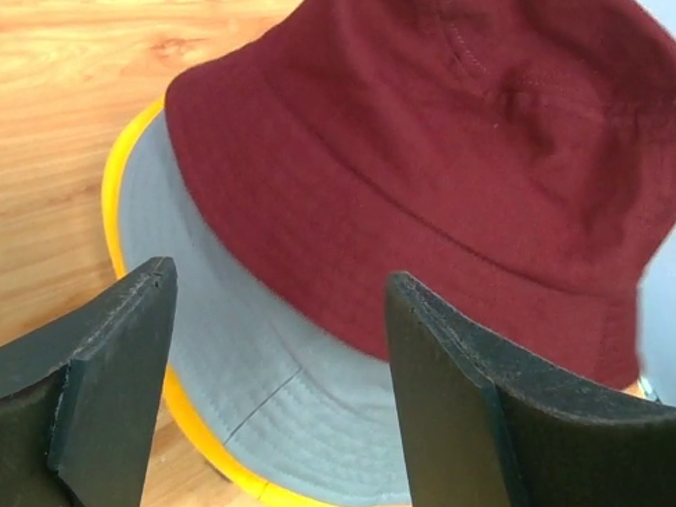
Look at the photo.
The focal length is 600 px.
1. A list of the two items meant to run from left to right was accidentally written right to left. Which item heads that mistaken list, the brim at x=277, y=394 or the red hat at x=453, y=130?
the red hat
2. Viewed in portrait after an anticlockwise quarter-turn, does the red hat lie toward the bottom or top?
top
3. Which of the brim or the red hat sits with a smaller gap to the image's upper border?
the red hat
